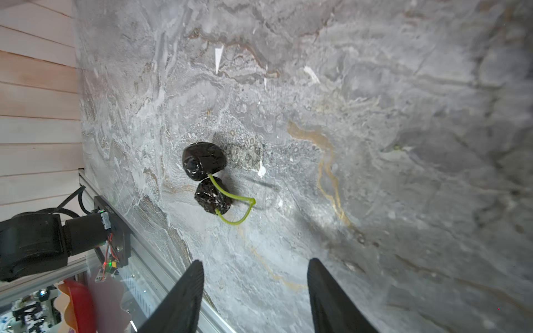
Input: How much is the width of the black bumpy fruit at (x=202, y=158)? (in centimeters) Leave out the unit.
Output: 3.2
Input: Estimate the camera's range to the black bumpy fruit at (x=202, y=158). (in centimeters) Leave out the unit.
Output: 13.9
